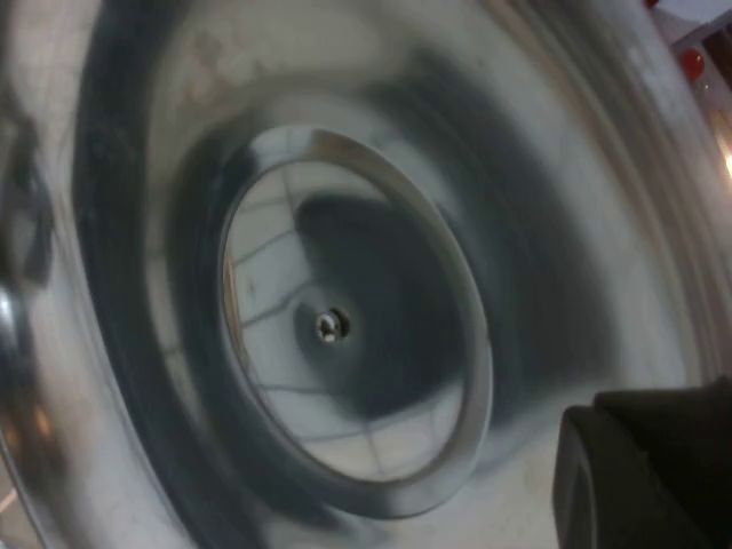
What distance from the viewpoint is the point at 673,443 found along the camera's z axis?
103 millimetres

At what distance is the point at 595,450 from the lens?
0.094 metres

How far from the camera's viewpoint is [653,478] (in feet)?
0.283

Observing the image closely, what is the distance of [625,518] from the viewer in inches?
3.07

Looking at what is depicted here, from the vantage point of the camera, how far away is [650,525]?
0.077 meters

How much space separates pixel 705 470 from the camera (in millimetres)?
95

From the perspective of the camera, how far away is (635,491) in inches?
3.29

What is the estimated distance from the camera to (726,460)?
92mm
